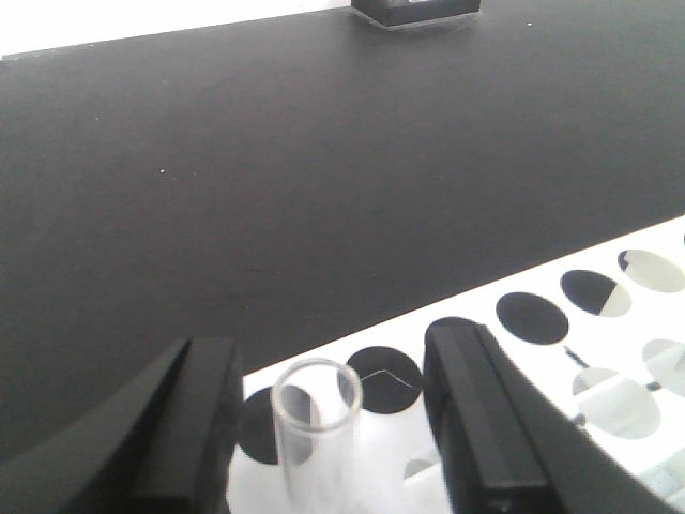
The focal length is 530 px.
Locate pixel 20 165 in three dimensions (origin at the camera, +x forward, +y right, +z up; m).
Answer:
(0.437, -0.255, 0.058)

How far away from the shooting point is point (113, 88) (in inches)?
21.85

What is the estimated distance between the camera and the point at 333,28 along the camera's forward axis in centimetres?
70.5

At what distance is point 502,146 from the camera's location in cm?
46.8

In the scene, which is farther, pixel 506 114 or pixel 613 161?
pixel 506 114

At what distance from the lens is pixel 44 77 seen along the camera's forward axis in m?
0.573

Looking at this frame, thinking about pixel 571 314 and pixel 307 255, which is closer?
pixel 571 314

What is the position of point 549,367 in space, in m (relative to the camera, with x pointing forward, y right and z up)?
(0.179, 0.074, -0.045)

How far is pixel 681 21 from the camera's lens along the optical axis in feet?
2.407

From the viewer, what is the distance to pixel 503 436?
0.079 meters

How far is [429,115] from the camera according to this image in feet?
1.688

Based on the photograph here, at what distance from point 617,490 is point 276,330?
0.248 meters

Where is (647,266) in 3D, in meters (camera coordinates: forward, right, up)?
(0.213, 0.126, -0.012)

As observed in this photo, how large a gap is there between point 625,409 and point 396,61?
0.524 meters

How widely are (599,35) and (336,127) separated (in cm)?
42.5

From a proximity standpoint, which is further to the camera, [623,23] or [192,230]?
[623,23]

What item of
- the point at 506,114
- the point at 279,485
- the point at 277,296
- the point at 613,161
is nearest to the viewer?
the point at 279,485

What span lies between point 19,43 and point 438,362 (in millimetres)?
643

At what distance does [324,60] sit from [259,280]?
37.3 cm

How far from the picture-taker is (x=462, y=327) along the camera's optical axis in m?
0.107

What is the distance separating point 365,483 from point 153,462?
0.086m

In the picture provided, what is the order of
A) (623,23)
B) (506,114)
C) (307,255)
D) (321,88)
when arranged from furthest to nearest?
1. (623,23)
2. (321,88)
3. (506,114)
4. (307,255)

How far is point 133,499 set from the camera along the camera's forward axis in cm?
7.3
